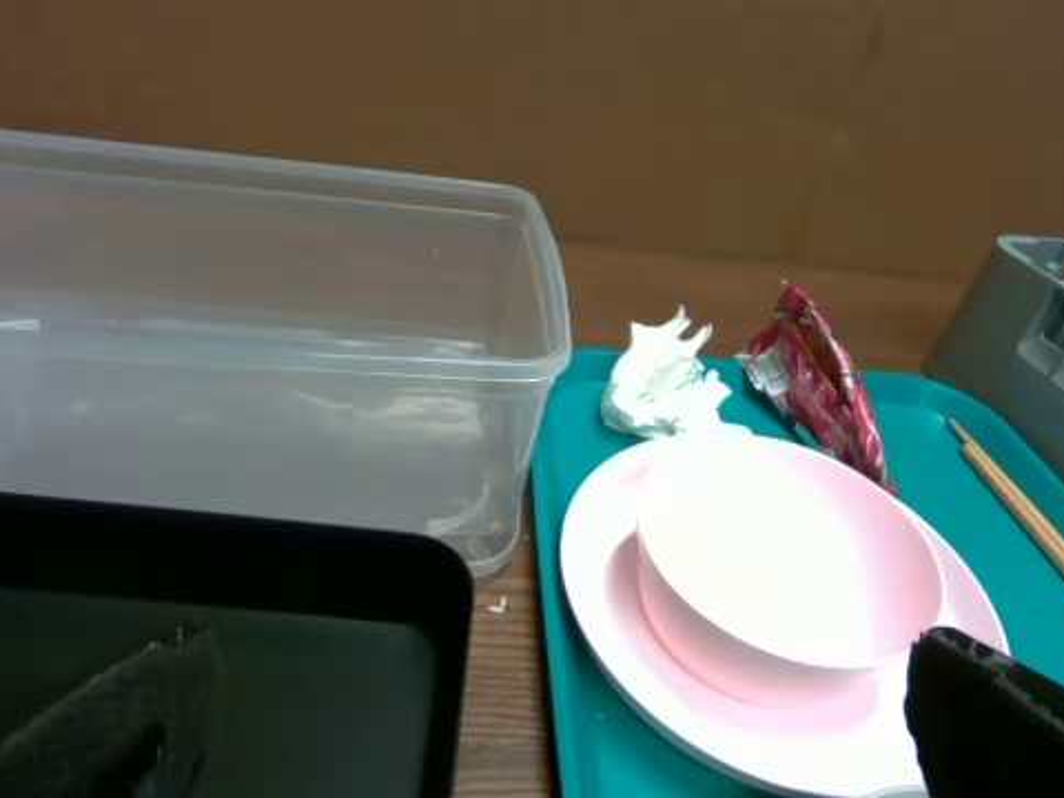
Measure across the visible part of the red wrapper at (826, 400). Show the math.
Physical size ≈ 4.4 cm
Edges: (800, 427), (855, 372)
Apparent size = √((855 − 800)² + (427 − 372)²) = 78 px
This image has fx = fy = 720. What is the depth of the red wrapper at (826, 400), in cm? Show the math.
Depth = focal length × physical size ÷ apparent size = 720 × 4.4 ÷ 78 = 40.6 cm
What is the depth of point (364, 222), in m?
0.389
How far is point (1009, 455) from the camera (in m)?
0.431
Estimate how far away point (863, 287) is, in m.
0.637
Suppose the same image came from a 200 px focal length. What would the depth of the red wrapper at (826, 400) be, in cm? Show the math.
Depth = focal length × physical size ÷ apparent size = 200 × 4.4 ÷ 78 = 11.3 cm
